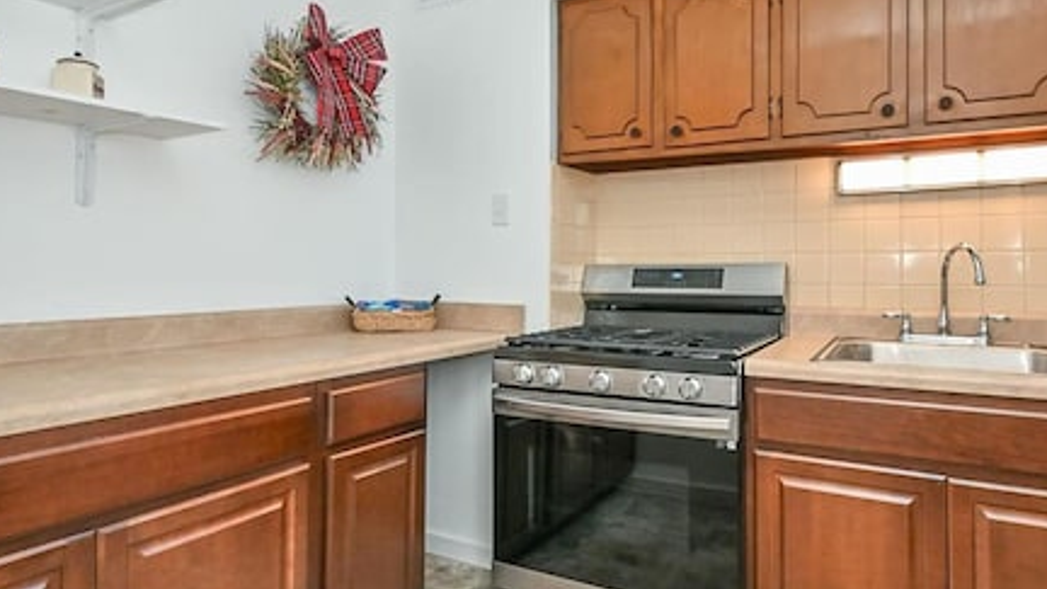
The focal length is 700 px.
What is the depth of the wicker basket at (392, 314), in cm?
253.3
